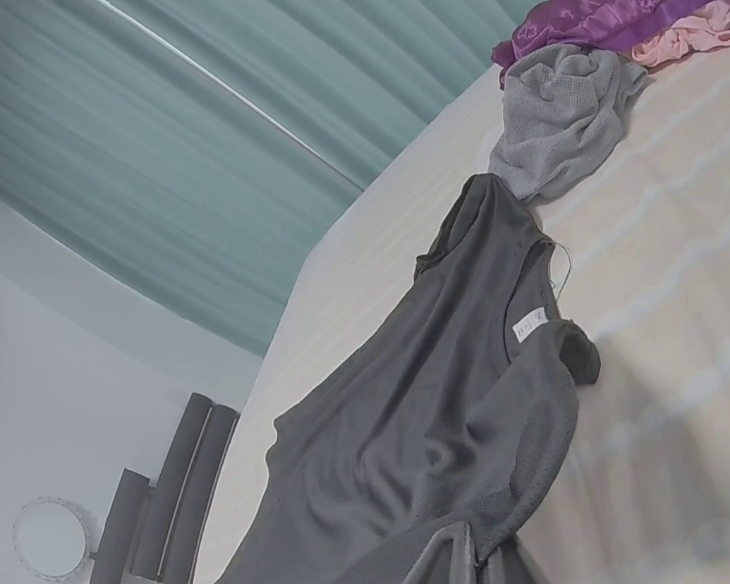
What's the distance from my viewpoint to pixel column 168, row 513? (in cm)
About 185.2 cm from the camera.
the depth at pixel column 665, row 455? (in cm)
It's about 13.4 cm away.
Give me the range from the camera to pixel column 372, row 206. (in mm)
Around 1133 mm.
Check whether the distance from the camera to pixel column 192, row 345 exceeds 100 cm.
Yes.
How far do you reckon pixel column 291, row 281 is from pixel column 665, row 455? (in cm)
Around 222.9 cm.
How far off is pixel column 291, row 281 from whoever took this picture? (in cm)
Looks like 227.5 cm.
